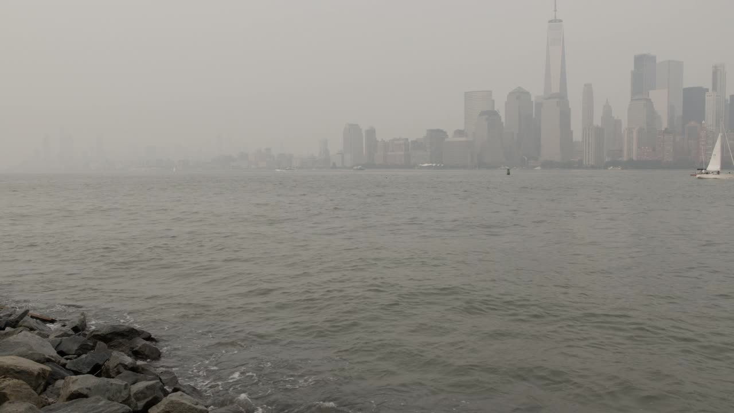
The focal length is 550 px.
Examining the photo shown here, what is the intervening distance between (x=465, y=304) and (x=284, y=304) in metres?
5.45

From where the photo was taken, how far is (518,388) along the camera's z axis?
415 inches

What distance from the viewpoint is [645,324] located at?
1420cm

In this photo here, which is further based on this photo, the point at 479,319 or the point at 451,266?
the point at 451,266

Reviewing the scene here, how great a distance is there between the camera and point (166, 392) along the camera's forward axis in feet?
31.2

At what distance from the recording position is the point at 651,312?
15312 millimetres

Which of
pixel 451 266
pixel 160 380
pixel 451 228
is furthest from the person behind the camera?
pixel 451 228

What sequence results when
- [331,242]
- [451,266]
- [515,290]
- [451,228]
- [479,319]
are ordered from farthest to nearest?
[451,228] > [331,242] > [451,266] > [515,290] > [479,319]

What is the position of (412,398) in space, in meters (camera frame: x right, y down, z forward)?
(0.83, 3.53, 10.11)

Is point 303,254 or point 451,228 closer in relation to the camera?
point 303,254

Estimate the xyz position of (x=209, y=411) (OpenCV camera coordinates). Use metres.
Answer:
(-2.54, 3.30, 8.86)

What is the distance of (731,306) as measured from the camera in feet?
52.0

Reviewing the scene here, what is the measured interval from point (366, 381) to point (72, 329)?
24.4 feet

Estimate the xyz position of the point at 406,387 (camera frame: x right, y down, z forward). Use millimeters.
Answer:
(757, 3488, 10609)

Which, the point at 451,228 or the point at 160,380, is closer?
the point at 160,380

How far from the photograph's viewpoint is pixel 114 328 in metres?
12.4

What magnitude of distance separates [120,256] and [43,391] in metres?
17.6

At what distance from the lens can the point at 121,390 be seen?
888 cm

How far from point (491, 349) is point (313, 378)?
4.26 metres

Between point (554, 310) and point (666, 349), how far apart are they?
11.5 feet

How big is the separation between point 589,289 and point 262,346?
36.3ft

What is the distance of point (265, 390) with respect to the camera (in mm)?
10328

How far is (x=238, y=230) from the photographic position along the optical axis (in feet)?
119
